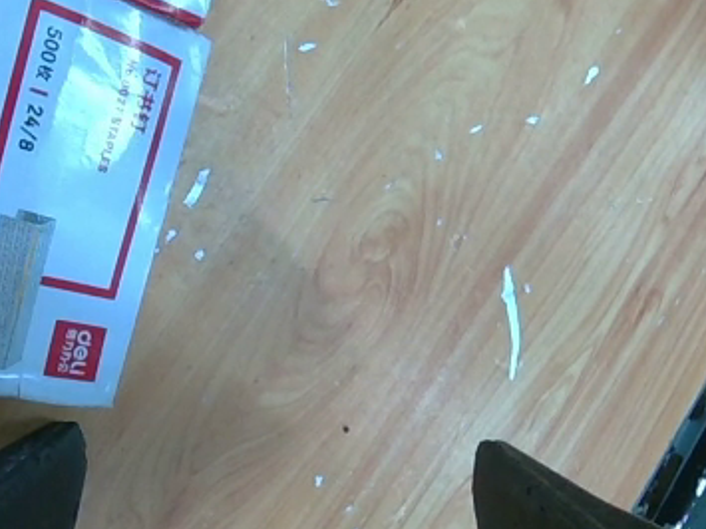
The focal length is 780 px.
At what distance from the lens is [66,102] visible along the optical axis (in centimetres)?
12.1

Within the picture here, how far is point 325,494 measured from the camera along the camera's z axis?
0.19m

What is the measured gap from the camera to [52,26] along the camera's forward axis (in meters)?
0.12

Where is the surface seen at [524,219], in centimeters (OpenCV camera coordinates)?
(4.6, -1.2, 22.0)

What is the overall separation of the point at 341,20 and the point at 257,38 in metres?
0.02

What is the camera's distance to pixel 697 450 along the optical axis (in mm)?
322

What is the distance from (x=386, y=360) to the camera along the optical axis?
196 mm

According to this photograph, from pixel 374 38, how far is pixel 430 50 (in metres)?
0.02

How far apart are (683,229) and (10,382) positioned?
224 mm

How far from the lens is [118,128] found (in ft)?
0.42

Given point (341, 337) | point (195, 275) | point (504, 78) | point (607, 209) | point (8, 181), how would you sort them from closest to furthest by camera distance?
point (8, 181) < point (195, 275) < point (341, 337) < point (504, 78) < point (607, 209)

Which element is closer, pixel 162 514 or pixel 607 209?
pixel 162 514

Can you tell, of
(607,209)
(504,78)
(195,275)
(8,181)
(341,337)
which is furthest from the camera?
(607,209)

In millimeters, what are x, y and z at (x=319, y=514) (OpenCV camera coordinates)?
(-8, 62, 189)

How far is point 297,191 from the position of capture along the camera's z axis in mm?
171

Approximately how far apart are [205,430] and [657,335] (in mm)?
174

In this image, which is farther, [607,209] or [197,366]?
[607,209]

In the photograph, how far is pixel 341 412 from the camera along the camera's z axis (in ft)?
0.62

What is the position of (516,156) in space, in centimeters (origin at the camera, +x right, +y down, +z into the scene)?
(4.2, -2.8, 21.4)

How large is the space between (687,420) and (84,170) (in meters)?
0.26

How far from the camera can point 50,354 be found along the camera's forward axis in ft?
0.41

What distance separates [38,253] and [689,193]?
0.22m

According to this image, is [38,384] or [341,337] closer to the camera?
[38,384]
